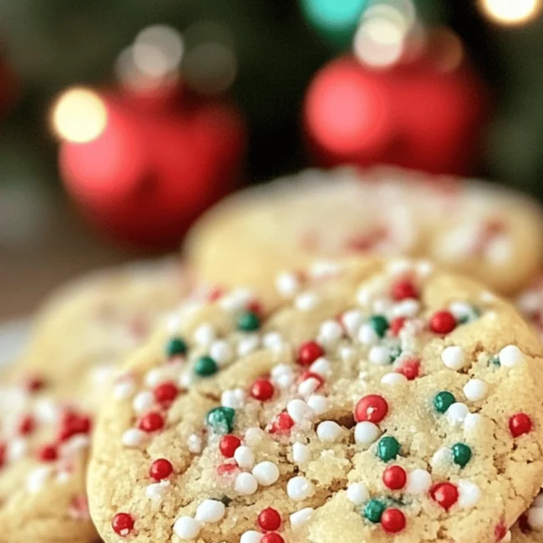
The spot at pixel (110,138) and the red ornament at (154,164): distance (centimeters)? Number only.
1.4
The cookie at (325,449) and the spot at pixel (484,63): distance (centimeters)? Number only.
21.1
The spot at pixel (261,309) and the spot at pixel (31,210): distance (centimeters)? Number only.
20.3
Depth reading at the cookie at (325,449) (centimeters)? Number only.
28.1
